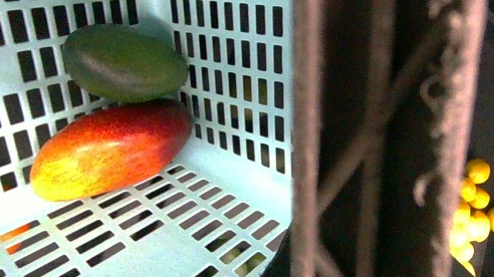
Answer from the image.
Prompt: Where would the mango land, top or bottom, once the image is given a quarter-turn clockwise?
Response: top

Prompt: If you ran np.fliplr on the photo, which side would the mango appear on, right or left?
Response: right

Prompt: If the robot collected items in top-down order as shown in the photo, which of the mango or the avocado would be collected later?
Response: the mango

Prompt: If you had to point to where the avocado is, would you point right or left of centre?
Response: left

